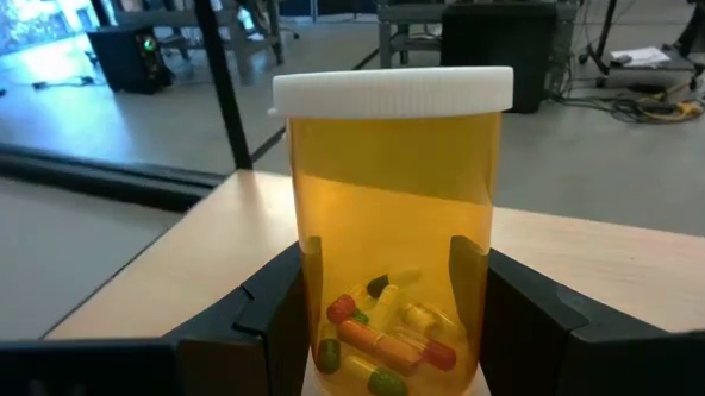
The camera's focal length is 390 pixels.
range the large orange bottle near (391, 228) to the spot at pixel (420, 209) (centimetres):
0.6
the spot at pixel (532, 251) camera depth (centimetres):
13.9
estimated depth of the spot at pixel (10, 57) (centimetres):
356.2
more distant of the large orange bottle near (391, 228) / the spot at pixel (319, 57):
spot at pixel (319, 57)
